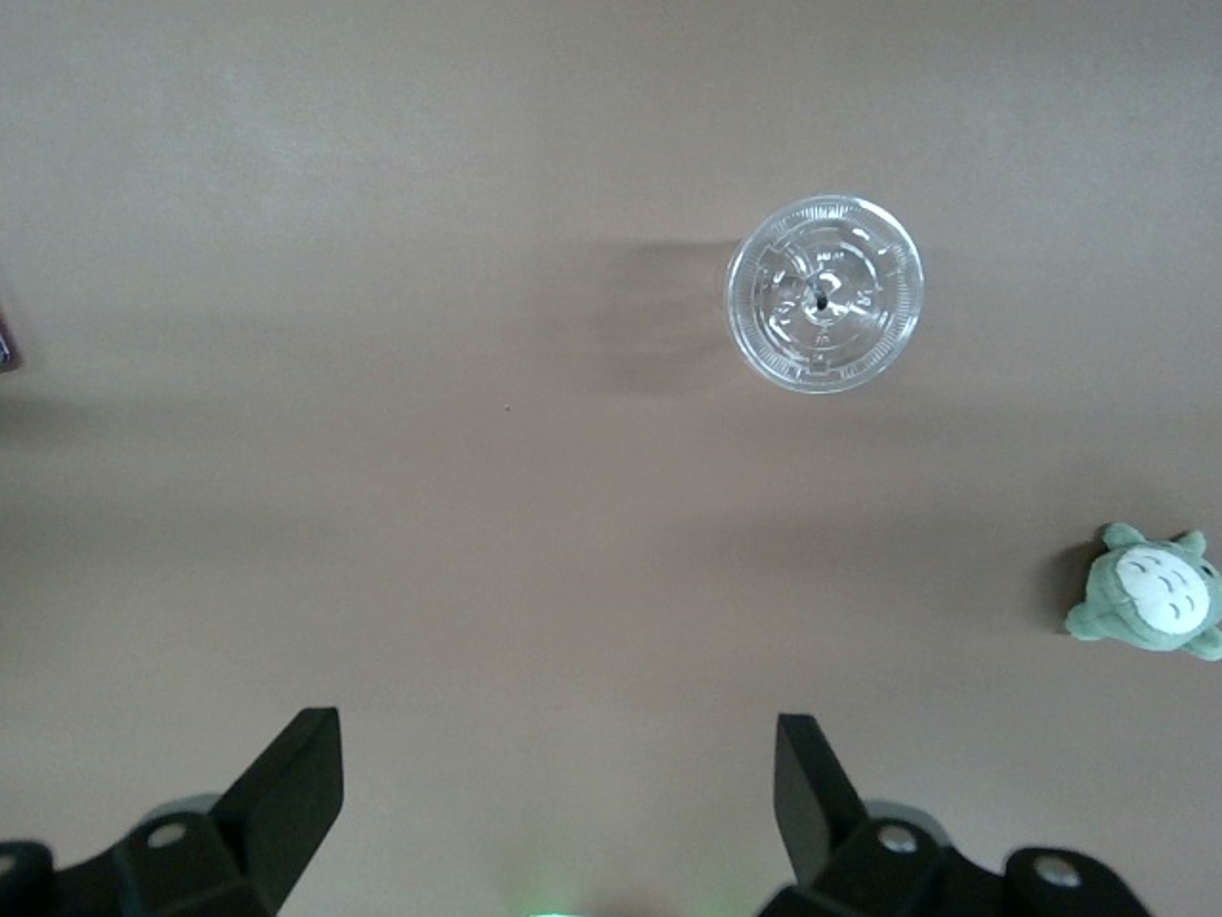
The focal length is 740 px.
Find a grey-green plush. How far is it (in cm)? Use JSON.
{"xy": [1146, 591], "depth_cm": 51.9}
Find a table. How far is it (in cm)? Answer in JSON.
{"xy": [554, 776], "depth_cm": 62.3}
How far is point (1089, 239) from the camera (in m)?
0.51
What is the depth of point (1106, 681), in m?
0.61
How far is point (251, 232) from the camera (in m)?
0.49
